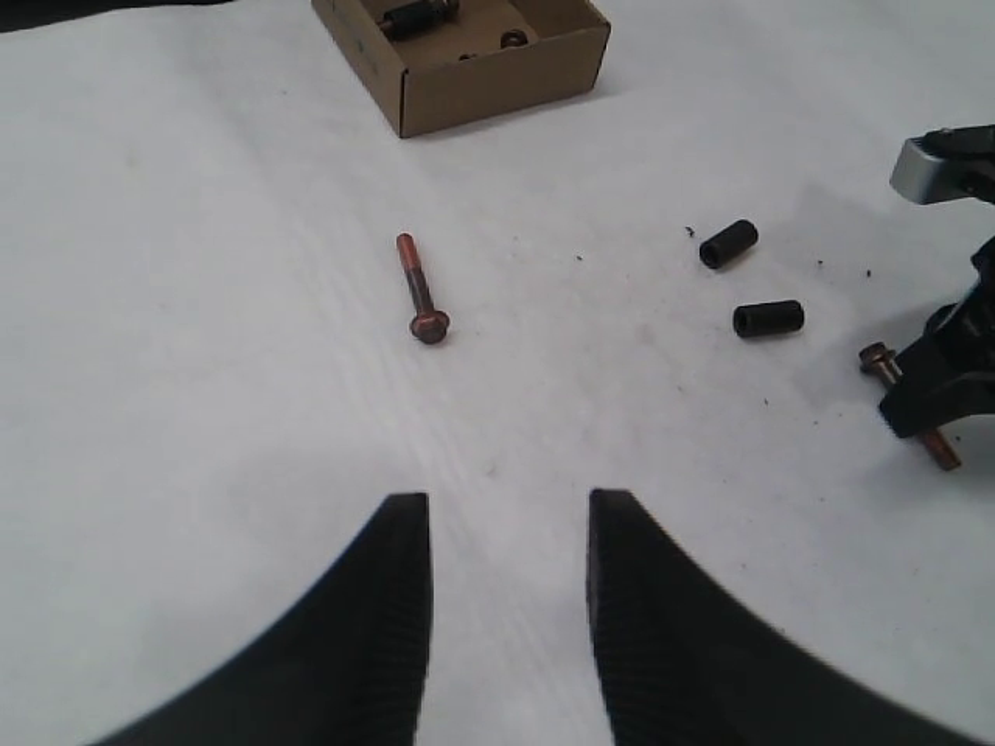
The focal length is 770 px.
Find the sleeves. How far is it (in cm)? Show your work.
Pixel: (729, 244)
Endpoints: (701, 262), (754, 226)
Size in pixels = sqrt((754 - 701)^2 + (262 - 226)^2) = 64 px
Real size: about 3.9 cm
Depth = focal length * real size / size in pixels = 770 * 3.9 / 64 = 46.9 cm
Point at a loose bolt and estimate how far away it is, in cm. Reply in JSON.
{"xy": [422, 288], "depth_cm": 39.9}
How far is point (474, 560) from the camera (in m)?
0.326
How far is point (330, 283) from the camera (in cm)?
40.2
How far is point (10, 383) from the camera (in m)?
0.343
